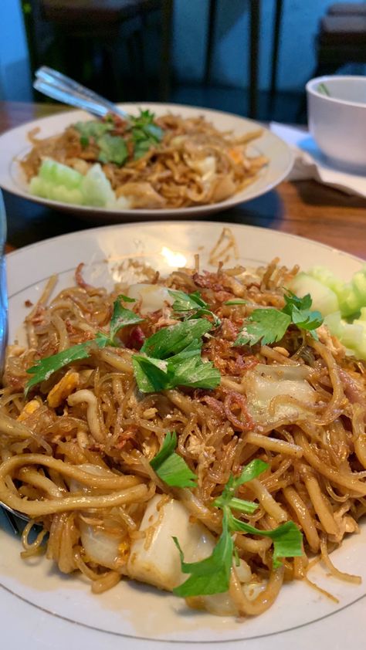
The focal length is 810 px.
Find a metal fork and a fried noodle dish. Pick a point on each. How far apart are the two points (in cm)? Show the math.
Metal fork: at (73, 93), depth ≈ 66.2 cm
Fried noodle dish: at (142, 164), depth ≈ 59.6 cm
Offset in the image plane ≈ 9.2 cm
Depth offset = 66.2 − 59.6 = 6.6 cm
Distance = √(offset in the image plane² + depth offset²) = √(9.2² + 6.6²) = 11.3 cm
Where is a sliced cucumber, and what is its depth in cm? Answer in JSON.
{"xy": [316, 293], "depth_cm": 43.4}
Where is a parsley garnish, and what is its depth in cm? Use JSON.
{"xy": [224, 547], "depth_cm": 31.6}
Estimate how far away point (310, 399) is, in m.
0.366
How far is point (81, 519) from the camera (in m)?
0.341
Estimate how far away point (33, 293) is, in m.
0.448
